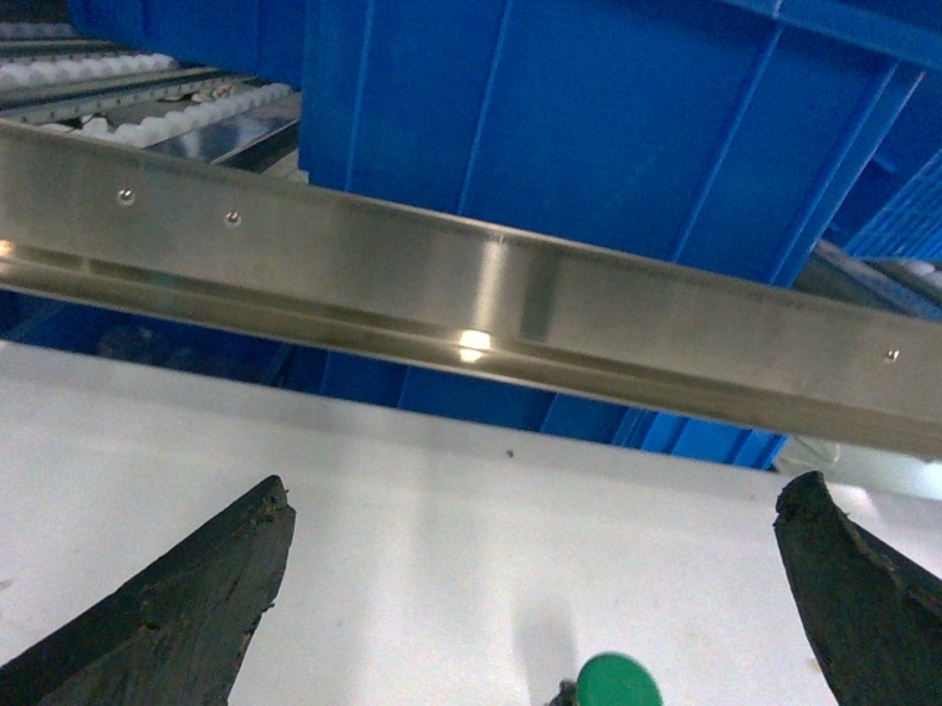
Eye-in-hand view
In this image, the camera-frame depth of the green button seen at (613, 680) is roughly 24.7 cm.
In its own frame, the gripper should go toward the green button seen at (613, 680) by 4.5 cm right and 16.9 cm down.
